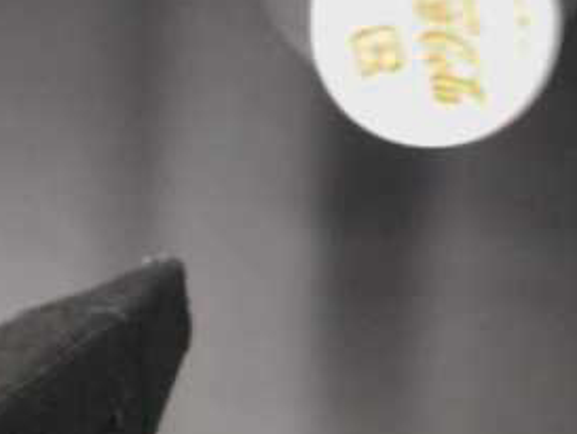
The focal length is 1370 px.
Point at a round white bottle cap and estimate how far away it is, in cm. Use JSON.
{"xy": [438, 5], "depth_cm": 17.4}
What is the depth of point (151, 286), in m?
0.141
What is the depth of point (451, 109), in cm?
17.9
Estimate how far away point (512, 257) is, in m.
0.390
